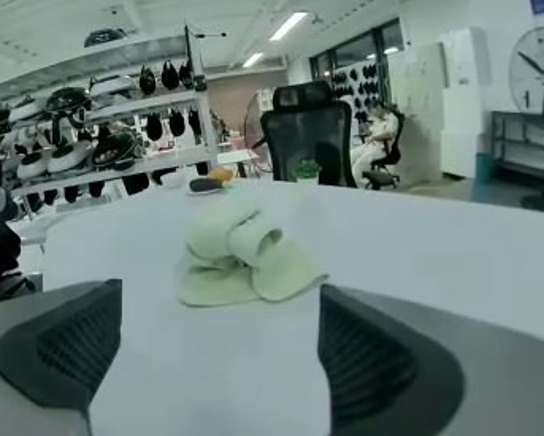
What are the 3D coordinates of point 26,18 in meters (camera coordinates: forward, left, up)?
(1.124, 2.604, 2.127)

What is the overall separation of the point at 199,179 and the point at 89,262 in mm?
430

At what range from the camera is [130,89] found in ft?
4.217

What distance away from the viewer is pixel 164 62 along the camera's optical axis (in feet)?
5.263

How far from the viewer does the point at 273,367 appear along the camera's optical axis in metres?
0.226

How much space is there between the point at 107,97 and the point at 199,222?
4.734 feet

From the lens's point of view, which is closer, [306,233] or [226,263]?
[226,263]

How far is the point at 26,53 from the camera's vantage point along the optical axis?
1.743 metres

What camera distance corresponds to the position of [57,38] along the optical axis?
182.6cm

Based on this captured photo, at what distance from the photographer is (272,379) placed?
0.214m

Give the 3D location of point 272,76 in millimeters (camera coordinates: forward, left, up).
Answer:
(5237, -126, 3404)

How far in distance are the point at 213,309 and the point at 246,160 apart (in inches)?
95.08

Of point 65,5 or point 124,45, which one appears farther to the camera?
point 65,5

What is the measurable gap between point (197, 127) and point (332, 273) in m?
1.919

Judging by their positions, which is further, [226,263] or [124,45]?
[124,45]

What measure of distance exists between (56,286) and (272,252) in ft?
1.257

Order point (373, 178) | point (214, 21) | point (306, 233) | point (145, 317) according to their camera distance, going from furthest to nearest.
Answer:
point (214, 21) → point (373, 178) → point (306, 233) → point (145, 317)

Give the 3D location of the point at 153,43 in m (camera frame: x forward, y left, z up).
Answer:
(1.163, 0.740, 1.140)

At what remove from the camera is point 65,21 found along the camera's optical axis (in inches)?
60.99

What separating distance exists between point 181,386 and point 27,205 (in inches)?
104.97

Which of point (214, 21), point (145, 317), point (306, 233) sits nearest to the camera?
point (145, 317)

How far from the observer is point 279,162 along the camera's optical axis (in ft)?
4.485

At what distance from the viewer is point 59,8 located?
50.45 inches
